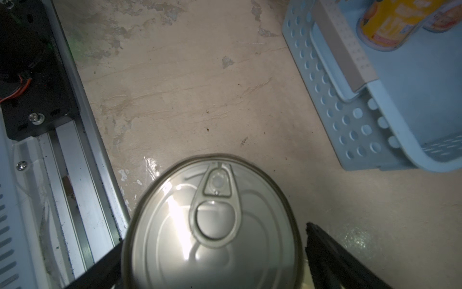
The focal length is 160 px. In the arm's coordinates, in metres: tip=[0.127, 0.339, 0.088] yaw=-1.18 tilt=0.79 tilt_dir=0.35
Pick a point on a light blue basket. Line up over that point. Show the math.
Light blue basket: pixel (393, 123)
Where the gripper would land: (229, 236)
Offset right in the picture ≈ 0.107 m
Offset up in the picture ≈ 0.064 m
Picture right, in the arm's axes = (cos(yaw), sin(yaw)) = (cos(-1.18), sin(-1.18)) = (0.381, -0.925)
Picture up, in the arm's axes = (-sin(yaw), cos(yaw)) = (0.925, 0.381)
Move = offset right * picture right + offset up * picture up = 0.107 * (0.381, -0.925) + 0.064 * (0.925, 0.381) = (0.100, -0.075) m
Target = tip + move = (0.127, 0.339) + (0.100, -0.075) = (0.227, 0.264) m
Distance to move = sqrt(0.100^2 + (-0.075)^2) = 0.125 m
Lined up before moving (within 0.02 m)? 0.125 >= 0.02, so no
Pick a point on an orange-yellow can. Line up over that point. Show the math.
Orange-yellow can: pixel (388, 22)
Where the gripper would land: (229, 236)
Offset right in the picture ≈ 0.190 m
Offset up in the picture ≈ 0.207 m
Picture right, in the arm's axes = (cos(yaw), sin(yaw)) = (cos(-1.18), sin(-1.18)) = (0.381, -0.925)
Picture up, in the arm's axes = (-sin(yaw), cos(yaw)) = (0.925, 0.381)
Move = offset right * picture right + offset up * picture up = 0.190 * (0.381, -0.925) + 0.207 * (0.925, 0.381) = (0.264, -0.097) m
Target = tip + move = (0.127, 0.339) + (0.264, -0.097) = (0.391, 0.242) m
Distance to move = sqrt(0.264^2 + (-0.097)^2) = 0.281 m
Lined up before moving (within 0.02 m)? 0.281 >= 0.02, so no
